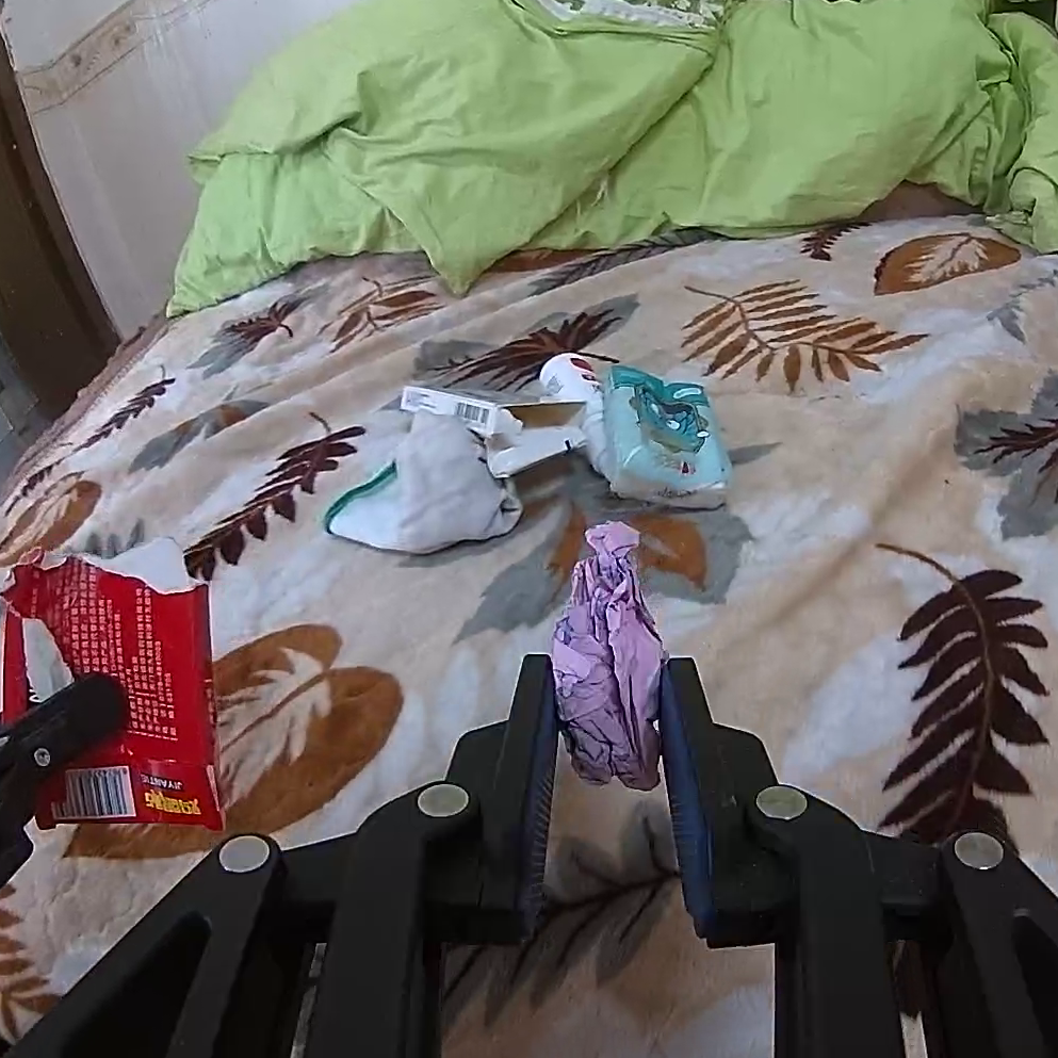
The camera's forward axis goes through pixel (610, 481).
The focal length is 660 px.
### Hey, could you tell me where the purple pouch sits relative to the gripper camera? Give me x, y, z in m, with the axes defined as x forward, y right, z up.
(0.113, 0.002, -0.027)

